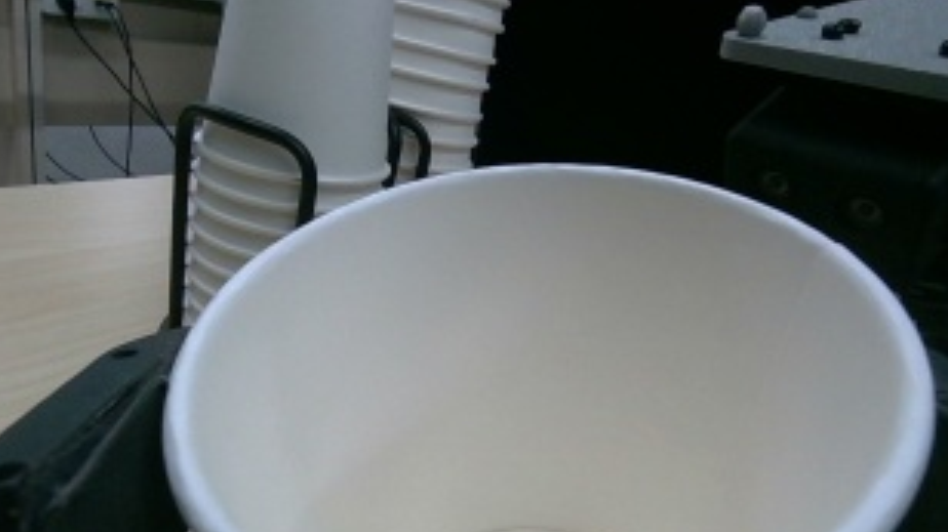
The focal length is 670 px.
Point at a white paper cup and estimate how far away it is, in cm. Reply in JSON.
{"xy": [552, 404], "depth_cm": 11.3}
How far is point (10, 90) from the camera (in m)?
1.549
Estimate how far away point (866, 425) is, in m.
0.065
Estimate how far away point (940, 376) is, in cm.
7.0
